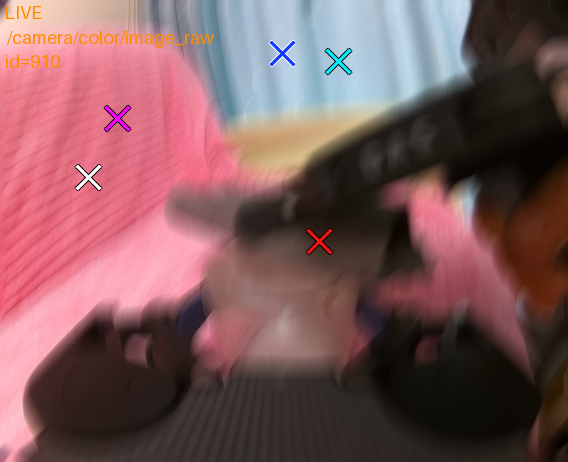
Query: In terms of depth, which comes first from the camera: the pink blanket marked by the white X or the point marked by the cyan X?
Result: the pink blanket marked by the white X
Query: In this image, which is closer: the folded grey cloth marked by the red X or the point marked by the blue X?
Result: the folded grey cloth marked by the red X
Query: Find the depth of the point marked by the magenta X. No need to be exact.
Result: 32 centimetres
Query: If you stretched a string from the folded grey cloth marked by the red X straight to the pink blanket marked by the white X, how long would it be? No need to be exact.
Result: 35 centimetres
